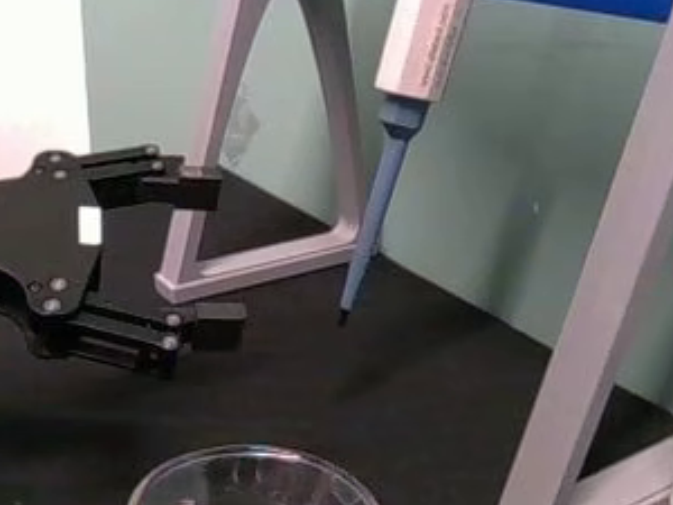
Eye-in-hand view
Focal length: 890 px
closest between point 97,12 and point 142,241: Point 142,241.
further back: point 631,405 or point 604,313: Point 631,405.
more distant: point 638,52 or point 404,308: Point 404,308.
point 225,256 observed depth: 24.5 in.
